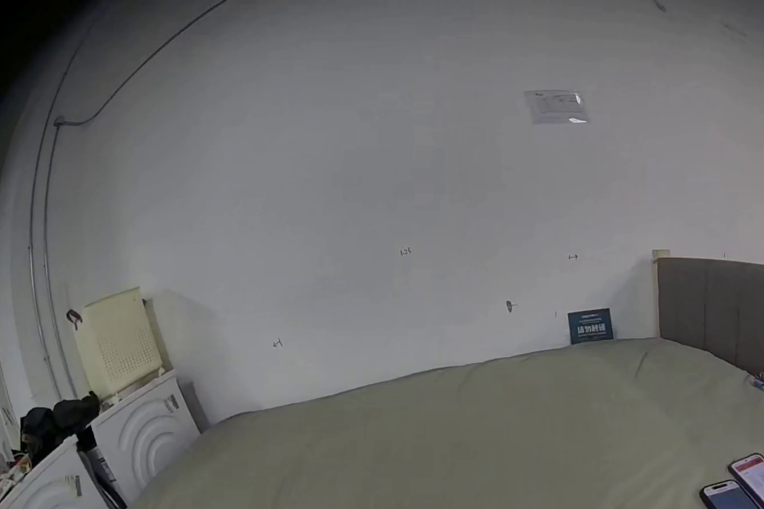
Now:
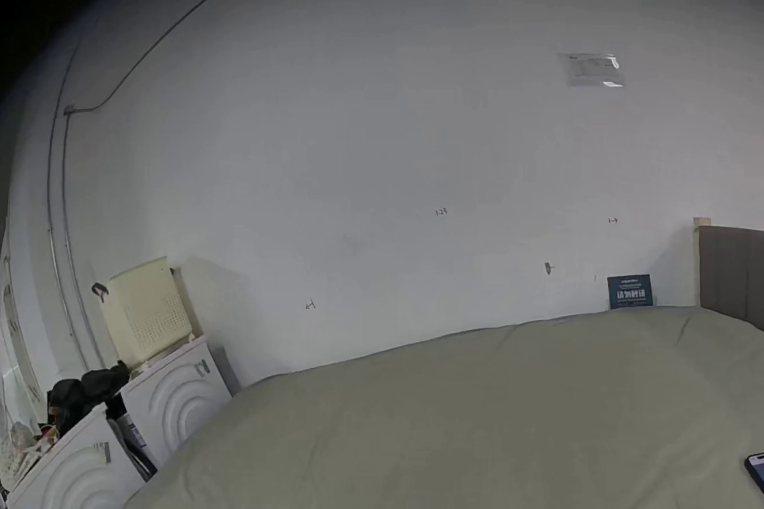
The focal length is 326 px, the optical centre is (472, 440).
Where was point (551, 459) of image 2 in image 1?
[507, 501]
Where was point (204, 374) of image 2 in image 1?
[173, 410]
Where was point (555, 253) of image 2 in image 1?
[516, 291]
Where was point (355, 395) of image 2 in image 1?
[320, 436]
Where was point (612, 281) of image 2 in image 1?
[573, 317]
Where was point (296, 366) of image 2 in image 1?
[264, 404]
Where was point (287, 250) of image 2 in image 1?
[257, 286]
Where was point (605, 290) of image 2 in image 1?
[566, 325]
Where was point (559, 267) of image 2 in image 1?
[521, 304]
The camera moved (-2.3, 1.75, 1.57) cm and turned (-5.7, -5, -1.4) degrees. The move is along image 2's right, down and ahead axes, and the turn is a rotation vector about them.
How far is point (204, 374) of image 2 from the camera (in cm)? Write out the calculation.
In image 1: (173, 410)
Lens distortion: too large to triangulate
Depth ≈ 118.5 cm
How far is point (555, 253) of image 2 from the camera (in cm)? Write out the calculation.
In image 1: (516, 291)
Lens distortion: too large to triangulate
Depth ≈ 103.5 cm
